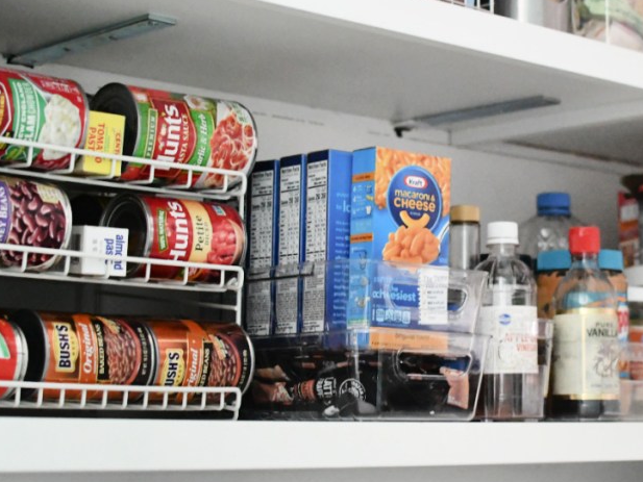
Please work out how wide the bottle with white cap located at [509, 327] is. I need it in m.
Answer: 0.051m
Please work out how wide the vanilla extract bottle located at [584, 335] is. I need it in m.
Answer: 0.057m
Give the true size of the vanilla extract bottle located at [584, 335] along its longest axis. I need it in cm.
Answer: 18.3cm
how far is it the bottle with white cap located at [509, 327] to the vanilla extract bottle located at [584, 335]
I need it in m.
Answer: 0.099m
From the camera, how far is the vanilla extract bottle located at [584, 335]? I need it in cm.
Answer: 187.6cm
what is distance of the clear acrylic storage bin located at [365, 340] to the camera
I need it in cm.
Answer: 168.7cm
